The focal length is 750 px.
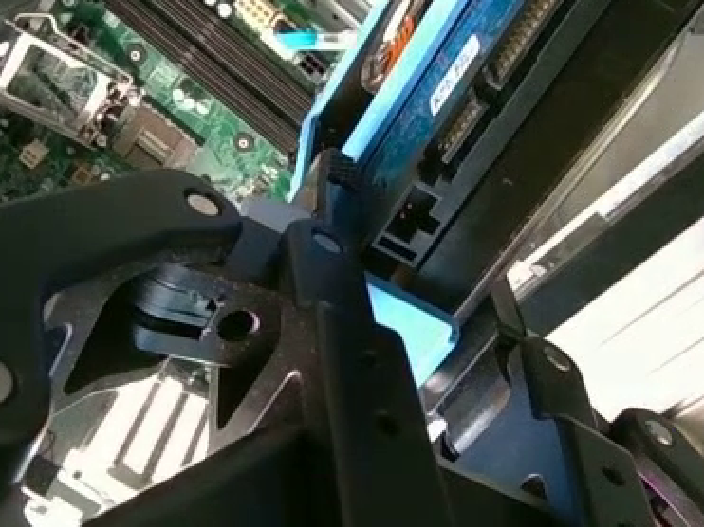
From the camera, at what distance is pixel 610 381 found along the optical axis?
503mm

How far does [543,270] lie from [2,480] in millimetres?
231

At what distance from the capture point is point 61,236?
88mm

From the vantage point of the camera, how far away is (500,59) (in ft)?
0.382

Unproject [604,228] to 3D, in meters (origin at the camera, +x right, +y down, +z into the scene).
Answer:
(0.087, -0.012, 0.261)

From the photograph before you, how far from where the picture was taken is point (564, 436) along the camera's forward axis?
0.100m

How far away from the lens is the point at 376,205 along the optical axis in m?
0.138

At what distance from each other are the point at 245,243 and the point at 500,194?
0.043 meters

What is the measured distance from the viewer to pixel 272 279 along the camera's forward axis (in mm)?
113

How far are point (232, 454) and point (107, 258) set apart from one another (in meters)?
0.029

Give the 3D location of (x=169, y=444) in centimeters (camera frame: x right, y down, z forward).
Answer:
(-11.5, 11.4, 46.8)

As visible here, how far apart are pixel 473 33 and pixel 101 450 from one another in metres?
0.378

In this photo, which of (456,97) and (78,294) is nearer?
(78,294)

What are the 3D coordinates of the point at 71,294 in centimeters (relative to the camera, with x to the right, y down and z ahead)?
(-3.3, 0.4, 8.7)

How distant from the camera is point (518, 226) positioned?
0.129 metres

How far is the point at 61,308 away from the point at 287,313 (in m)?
0.030

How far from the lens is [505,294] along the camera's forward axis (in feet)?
0.470

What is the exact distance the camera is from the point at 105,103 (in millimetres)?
419

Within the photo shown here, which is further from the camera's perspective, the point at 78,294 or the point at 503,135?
the point at 503,135

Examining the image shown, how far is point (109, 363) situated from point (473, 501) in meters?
0.053

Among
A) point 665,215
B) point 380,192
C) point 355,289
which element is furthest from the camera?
point 665,215

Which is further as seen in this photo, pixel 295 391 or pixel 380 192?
pixel 380 192

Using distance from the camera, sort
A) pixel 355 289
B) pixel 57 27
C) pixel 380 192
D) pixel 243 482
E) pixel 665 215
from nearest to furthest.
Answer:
pixel 243 482, pixel 355 289, pixel 380 192, pixel 665 215, pixel 57 27
